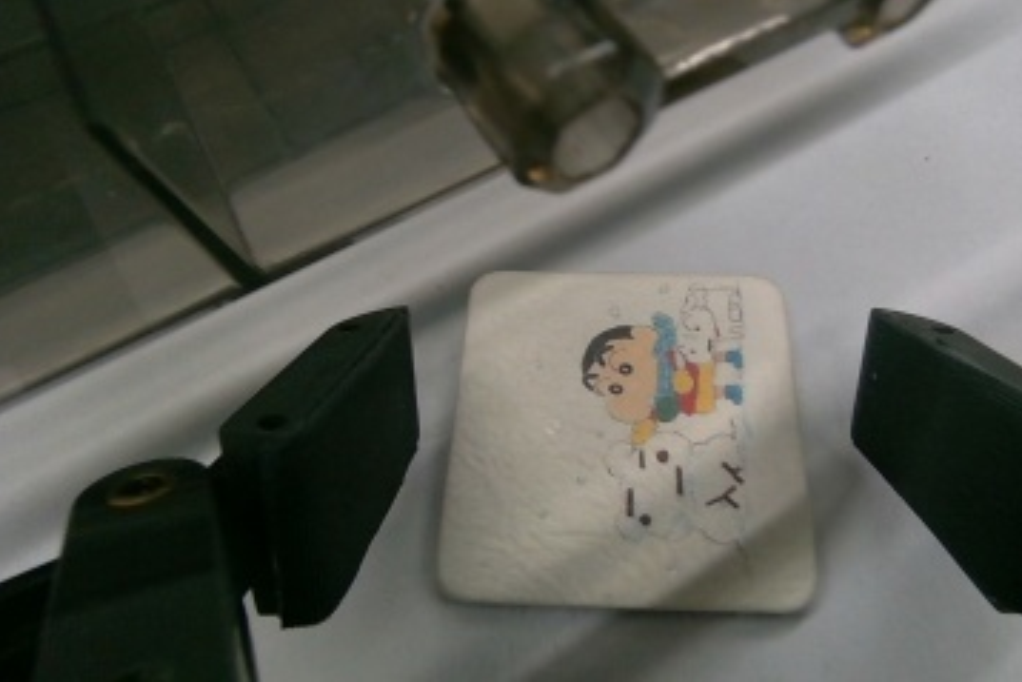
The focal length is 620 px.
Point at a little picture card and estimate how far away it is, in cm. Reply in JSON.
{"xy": [629, 483], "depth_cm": 10.1}
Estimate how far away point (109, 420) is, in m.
0.11
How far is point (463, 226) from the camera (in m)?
0.13
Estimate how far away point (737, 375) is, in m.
0.11
